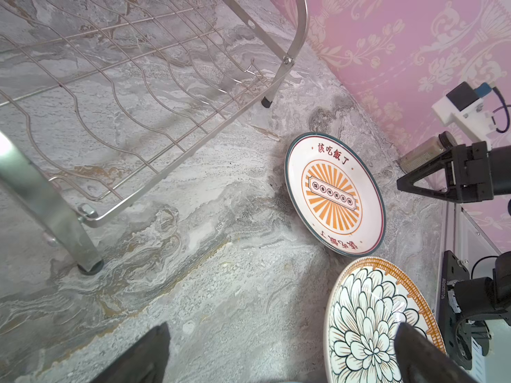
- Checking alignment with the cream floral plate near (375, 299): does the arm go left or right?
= right
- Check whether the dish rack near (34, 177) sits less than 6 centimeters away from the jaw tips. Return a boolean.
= False
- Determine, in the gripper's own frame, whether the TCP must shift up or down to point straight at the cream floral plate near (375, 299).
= down
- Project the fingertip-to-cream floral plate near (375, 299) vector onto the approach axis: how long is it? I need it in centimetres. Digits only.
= 17.3
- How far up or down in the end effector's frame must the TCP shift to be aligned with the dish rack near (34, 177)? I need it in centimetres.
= up 5.5
